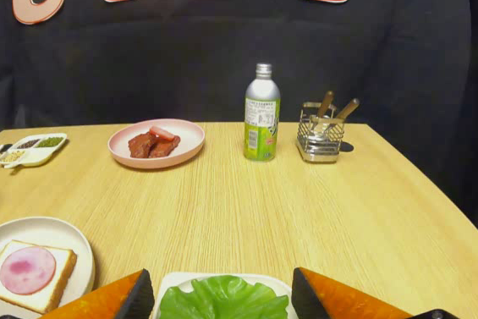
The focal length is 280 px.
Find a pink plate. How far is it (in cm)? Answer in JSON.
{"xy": [190, 133], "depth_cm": 59.2}
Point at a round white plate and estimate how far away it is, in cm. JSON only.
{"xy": [40, 230], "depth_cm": 30.0}
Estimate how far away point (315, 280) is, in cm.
12.4
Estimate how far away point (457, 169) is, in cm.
69.1
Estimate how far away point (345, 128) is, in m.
0.648
